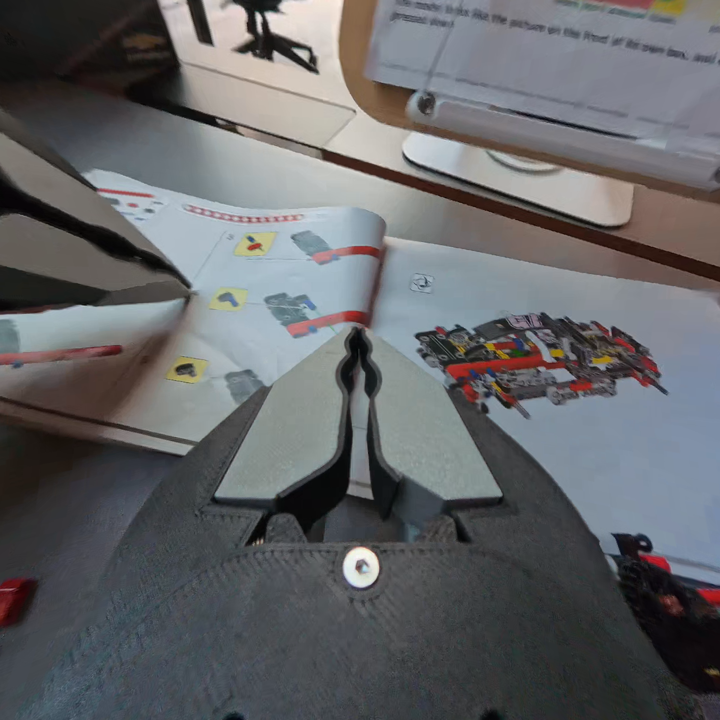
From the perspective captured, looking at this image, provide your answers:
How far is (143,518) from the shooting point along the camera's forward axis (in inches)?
2.37

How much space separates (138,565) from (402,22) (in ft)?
1.003

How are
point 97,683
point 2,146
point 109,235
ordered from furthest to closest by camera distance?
point 109,235, point 2,146, point 97,683

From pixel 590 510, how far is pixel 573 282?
0.529ft

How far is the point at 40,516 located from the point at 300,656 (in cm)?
17.7

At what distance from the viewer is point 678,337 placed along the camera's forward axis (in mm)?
206

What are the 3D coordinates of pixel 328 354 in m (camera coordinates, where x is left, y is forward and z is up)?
(0.012, 0.113, 0.002)

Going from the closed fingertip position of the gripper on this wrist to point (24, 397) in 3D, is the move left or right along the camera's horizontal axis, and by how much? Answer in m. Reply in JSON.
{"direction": "left", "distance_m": 0.177}

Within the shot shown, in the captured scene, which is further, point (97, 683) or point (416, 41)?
point (416, 41)

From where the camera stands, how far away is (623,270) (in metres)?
0.244

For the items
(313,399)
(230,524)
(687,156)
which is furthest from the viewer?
(687,156)

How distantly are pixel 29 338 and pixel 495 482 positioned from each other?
24.8cm

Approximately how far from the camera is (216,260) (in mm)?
209

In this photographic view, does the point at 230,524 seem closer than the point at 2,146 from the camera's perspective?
Yes

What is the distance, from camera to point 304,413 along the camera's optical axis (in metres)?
0.086

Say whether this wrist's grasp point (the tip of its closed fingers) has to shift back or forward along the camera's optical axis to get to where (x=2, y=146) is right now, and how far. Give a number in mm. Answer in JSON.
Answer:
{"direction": "back", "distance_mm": 32}

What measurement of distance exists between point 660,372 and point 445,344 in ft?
0.459

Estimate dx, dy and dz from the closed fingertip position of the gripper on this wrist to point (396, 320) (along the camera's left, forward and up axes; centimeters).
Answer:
(-2.5, 5.0, 1.2)

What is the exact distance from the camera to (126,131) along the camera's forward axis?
30.4 cm

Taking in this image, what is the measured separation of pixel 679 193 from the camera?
0.211 meters

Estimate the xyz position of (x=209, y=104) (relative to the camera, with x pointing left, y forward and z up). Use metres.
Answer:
(0.171, 0.344, 0.291)

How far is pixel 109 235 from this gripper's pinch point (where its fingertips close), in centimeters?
13.6

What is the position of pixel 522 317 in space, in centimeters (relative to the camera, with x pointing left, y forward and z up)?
(-11.3, 20.9, 2.9)

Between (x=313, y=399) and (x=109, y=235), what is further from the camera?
(x=109, y=235)

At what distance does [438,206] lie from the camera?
0.274 meters

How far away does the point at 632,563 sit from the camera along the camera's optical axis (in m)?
0.134

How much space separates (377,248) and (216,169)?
189mm
